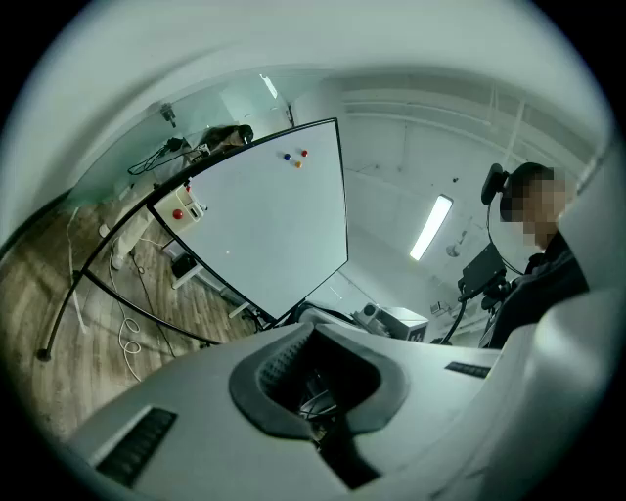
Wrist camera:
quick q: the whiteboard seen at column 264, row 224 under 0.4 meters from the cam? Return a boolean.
False

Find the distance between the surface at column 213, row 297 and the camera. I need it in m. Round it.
About 2.03 meters.

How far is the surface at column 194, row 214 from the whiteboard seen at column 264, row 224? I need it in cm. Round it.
About 33 centimeters.

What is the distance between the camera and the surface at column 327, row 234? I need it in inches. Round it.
About 40 inches.

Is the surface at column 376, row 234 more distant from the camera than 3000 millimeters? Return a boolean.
True

